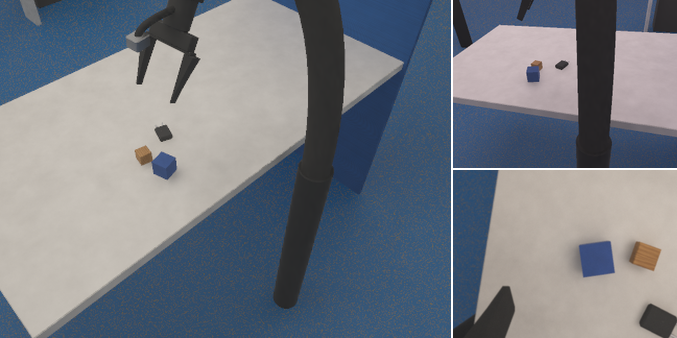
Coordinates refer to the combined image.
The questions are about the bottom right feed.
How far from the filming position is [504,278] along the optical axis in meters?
0.389

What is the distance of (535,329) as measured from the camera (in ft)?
1.282

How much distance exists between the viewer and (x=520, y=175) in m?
0.376

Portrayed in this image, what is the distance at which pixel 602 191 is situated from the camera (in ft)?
1.201

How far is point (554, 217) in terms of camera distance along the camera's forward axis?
37.6 centimetres

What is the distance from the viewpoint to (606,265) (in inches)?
13.03

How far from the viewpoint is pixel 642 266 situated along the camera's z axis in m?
0.337

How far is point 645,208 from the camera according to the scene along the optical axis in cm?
36.2

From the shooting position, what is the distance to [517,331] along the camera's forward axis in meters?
0.393
